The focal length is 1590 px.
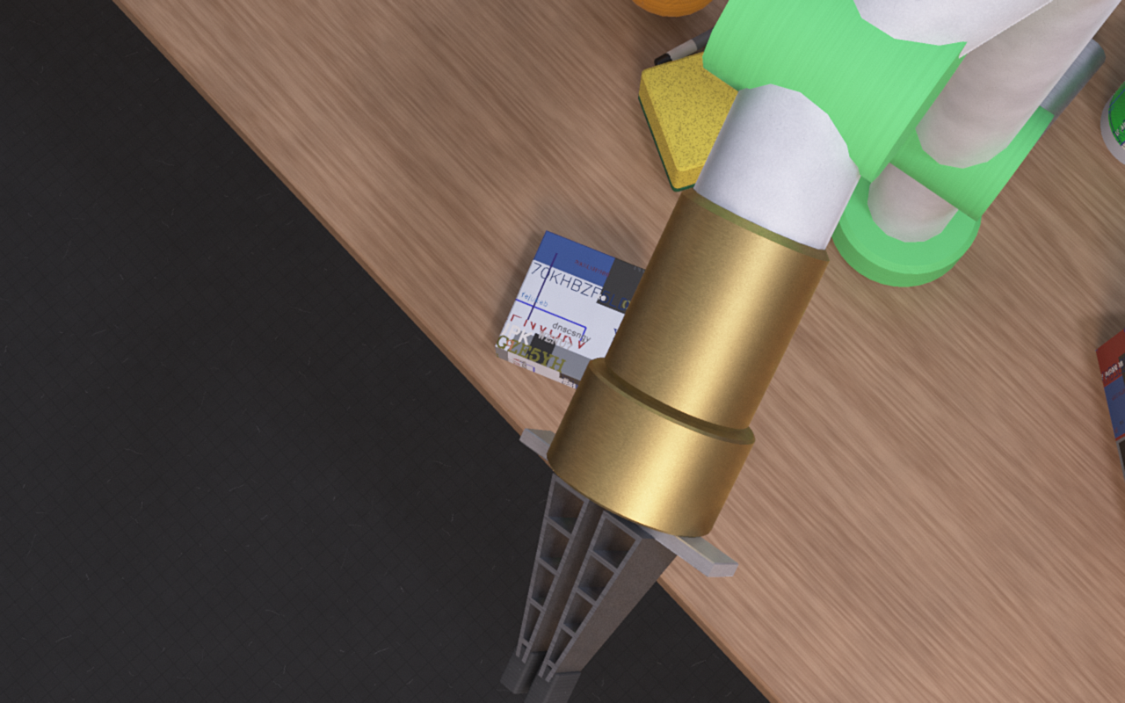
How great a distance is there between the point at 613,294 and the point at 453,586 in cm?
98.6

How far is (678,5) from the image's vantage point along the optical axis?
3.314 feet

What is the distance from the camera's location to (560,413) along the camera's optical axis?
38.70 inches

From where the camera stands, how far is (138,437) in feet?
6.347

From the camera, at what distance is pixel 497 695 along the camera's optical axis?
1.863 metres

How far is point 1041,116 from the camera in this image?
0.847 m

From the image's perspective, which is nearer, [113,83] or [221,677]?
[221,677]

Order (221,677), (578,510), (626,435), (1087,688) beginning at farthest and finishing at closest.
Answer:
(221,677) → (1087,688) → (578,510) → (626,435)

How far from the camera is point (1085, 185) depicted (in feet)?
3.369

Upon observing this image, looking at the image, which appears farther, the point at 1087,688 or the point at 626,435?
the point at 1087,688

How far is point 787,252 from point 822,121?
47 millimetres

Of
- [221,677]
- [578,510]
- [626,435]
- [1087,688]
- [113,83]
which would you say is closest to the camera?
[626,435]

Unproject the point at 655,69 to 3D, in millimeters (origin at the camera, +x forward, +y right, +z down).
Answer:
(1000, 58, -177)

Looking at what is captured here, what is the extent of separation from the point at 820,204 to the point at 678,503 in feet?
0.394

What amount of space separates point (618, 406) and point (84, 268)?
154.4 centimetres

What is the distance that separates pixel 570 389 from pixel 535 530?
94.7 cm

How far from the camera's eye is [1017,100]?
2.323 feet

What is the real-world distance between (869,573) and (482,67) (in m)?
0.407

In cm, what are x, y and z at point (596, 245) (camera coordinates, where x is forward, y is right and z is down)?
(101.1, 2.2, -6.7)

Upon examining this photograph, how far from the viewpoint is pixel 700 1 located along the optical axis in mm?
1012

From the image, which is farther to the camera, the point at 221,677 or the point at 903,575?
the point at 221,677

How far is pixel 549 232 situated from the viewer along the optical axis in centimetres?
98.4

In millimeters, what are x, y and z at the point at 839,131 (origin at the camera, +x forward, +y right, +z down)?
(559, 98, -77)
